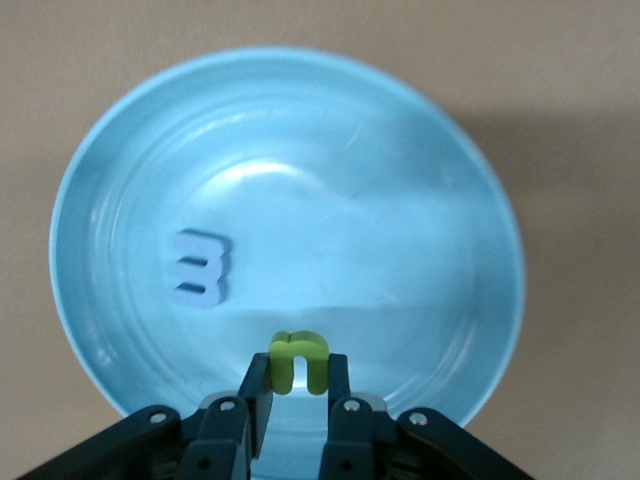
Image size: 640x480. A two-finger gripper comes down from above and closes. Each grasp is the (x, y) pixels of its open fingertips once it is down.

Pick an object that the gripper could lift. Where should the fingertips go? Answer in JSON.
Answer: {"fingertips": [[283, 29], [297, 131]]}

